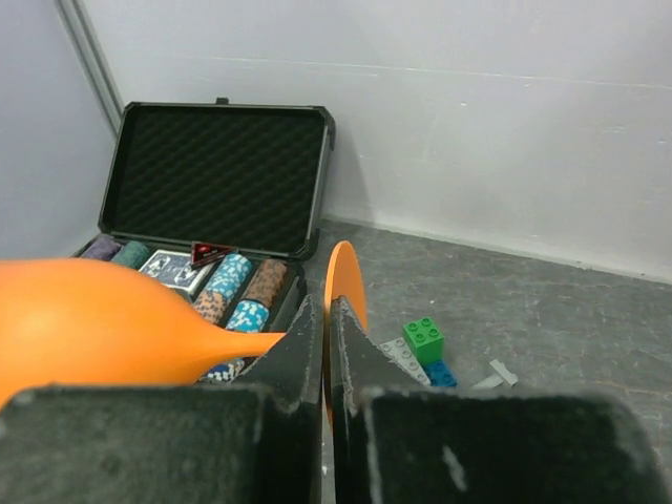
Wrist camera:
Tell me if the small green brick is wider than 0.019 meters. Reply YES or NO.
YES
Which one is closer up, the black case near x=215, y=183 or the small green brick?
the small green brick
